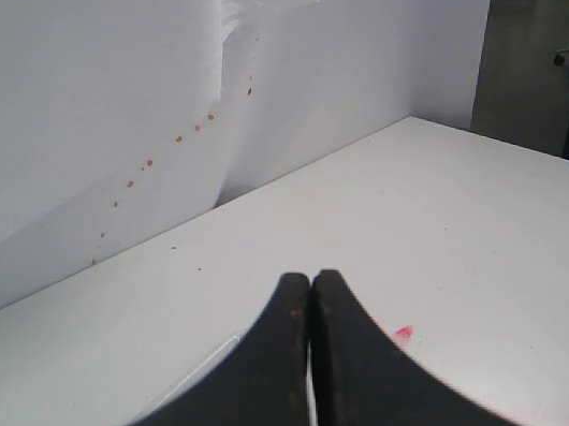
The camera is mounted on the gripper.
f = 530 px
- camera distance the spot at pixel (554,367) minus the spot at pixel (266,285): -4.3 inches
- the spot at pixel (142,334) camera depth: 19.5 inches
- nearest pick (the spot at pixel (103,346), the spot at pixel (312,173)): the spot at pixel (103,346)
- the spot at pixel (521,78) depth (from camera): 133.6 inches
